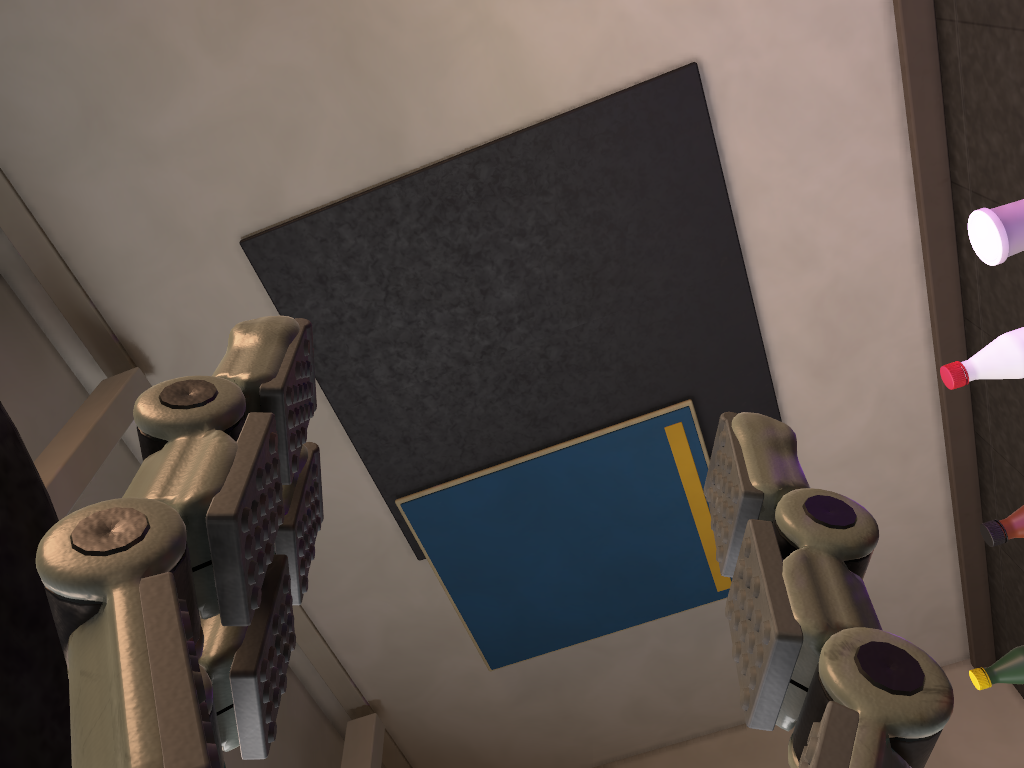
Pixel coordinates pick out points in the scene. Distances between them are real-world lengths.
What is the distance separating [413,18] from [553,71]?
511 millimetres

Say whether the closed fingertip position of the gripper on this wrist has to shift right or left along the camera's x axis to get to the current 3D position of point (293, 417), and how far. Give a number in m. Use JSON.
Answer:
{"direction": "left", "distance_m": 0.034}

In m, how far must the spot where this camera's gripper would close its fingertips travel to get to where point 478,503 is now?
3.471

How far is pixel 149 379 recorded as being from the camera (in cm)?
327.1

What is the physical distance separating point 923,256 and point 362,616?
9.931 ft

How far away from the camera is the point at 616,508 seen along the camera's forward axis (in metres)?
3.633

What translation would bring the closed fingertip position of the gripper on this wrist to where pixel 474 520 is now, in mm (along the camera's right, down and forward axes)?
(-172, 610, 3472)

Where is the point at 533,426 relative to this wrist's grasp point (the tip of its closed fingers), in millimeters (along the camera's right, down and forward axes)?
(93, 172, 3309)

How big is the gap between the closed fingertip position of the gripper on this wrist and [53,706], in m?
1.256

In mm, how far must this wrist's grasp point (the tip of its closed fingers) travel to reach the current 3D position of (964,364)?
1013

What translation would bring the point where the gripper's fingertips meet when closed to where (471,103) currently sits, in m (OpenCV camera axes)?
(-0.145, -1.015, 2.682)

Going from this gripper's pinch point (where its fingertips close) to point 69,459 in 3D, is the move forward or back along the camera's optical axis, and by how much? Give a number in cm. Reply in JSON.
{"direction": "forward", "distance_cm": 241.8}

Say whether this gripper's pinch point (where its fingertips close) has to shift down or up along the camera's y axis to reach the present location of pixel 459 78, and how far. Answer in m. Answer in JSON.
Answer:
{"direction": "up", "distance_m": 1.088}

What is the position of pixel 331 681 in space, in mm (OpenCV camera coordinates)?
(-944, 1555, 4141)

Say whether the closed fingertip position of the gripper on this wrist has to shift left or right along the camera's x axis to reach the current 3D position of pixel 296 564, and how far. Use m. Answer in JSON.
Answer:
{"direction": "left", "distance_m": 0.037}

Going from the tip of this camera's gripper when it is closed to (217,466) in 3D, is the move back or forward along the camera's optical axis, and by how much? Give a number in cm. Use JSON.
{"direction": "back", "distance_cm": 4.6}

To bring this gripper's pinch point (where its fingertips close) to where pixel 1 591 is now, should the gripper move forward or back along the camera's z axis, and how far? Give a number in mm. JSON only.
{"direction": "forward", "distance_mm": 960}

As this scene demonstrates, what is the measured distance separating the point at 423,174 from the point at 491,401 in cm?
99.7

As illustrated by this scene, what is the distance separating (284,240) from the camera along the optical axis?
2995 millimetres

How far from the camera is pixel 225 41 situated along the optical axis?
2685mm
